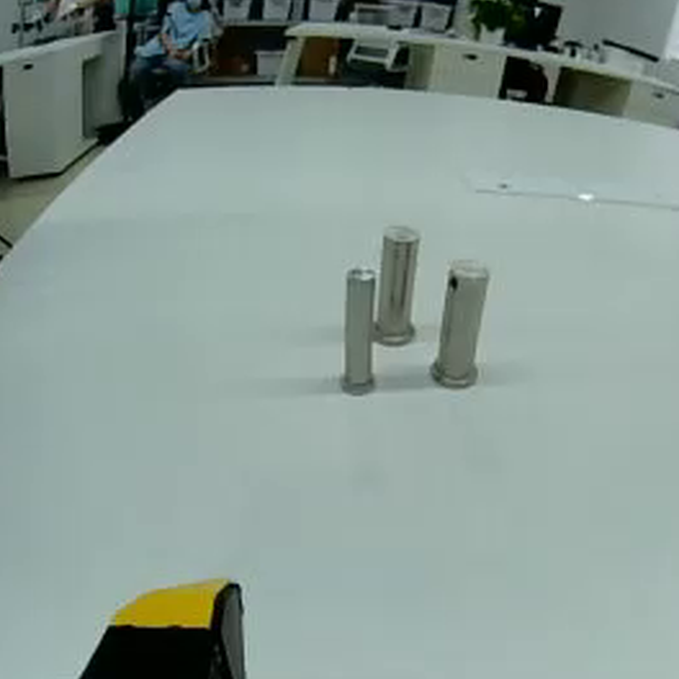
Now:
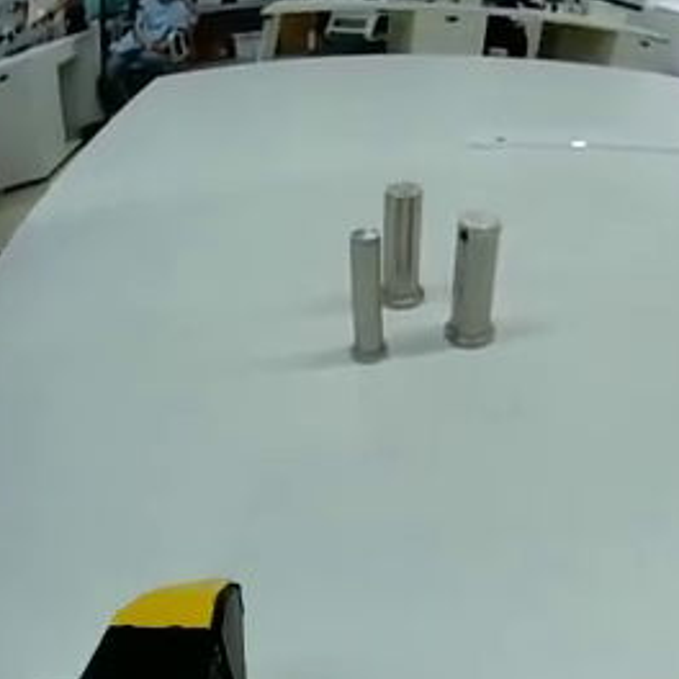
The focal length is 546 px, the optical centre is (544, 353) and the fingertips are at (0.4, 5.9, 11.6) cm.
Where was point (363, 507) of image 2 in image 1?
[347, 532]
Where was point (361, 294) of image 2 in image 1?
[353, 329]
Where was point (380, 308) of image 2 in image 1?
[371, 344]
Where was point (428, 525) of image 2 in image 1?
[408, 554]
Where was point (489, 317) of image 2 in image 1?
[473, 361]
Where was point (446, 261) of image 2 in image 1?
[437, 304]
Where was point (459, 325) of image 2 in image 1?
[444, 366]
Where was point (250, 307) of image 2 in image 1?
[249, 332]
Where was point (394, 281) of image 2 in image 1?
[387, 319]
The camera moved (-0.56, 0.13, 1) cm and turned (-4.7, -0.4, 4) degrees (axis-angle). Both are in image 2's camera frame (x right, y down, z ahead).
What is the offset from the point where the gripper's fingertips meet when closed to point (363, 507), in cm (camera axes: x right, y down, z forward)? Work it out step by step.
In image 1: (347, 532)
Lens distortion: too large to triangulate
Depth by eye ≈ 18.8 cm
Right of the camera ≈ -6.7 cm
Down from the camera ≈ 5.7 cm
Offset = (right, down, depth) - fingertips = (-6.7, 5.7, 18.8) - (0.4, 5.9, 11.6) = (-7.1, -0.2, 7.2) cm
Between the fingers? no
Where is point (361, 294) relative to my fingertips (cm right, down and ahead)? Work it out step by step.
In image 1: (353, 329)
Lens distortion: small
With the camera's turn undone = (353, 329) rotated by (4.7, 0.4, -4) degrees = (353, 297)
Parallax in x = 353 - 361 = -8 px, too small to triangulate
Depth by eye ≈ 23.4 cm
Right of the camera ≈ -8.2 cm
Down from the camera ≈ -2.6 cm
Offset = (right, down, depth) - fingertips = (-8.2, -2.6, 23.4) - (0.4, 5.9, 11.6) = (-8.6, -8.5, 11.8) cm
Between the fingers? no
